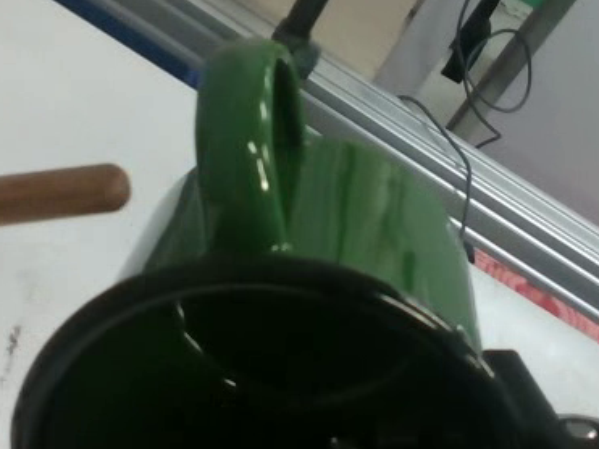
1. How far away does the surface at (144, 204) sit from the point where this was shot? Reply in plain English.
Approximately 63.2 cm.
2. what is distance of the surface at (2, 128) to the camera
Reply in plain English.
About 62.0 cm.
3. Of the surface at (71, 144) and the surface at (347, 50), which is a longer way from the camera? Reply in plain English.
Looks like the surface at (347, 50).
4. what depth is the surface at (96, 97) at
Reply in plain English.
I'd say 67.8 cm.
5. how far is it the surface at (347, 50) to the surface at (144, 204)
Reply in plain English.
Somewhere around 38.5 cm.
6. The surface at (444, 193) is further than the surface at (125, 193) by how much? Reply in plain English.
Roughly 74.1 cm.
